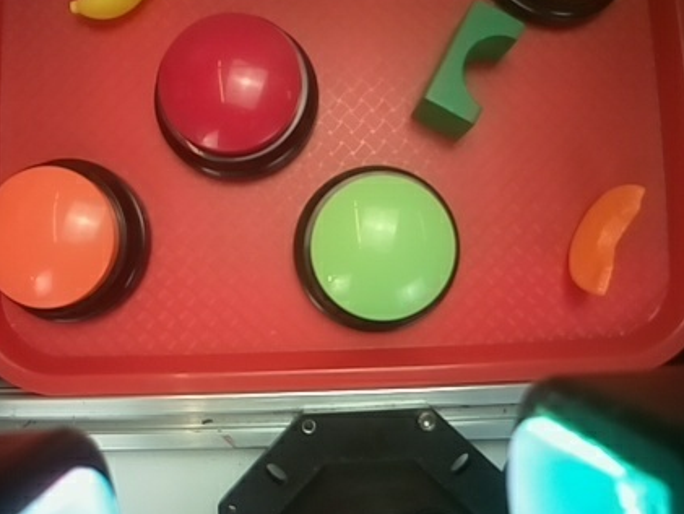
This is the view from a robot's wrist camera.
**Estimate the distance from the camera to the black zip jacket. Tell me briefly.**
This photo doesn't show any black zip jacket.

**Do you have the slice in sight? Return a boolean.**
True

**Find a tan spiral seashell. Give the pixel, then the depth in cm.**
There isn't a tan spiral seashell in this view.

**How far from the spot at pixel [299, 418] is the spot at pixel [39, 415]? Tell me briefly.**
Around 14.3 cm.

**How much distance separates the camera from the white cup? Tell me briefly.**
There isn't a white cup in this view.

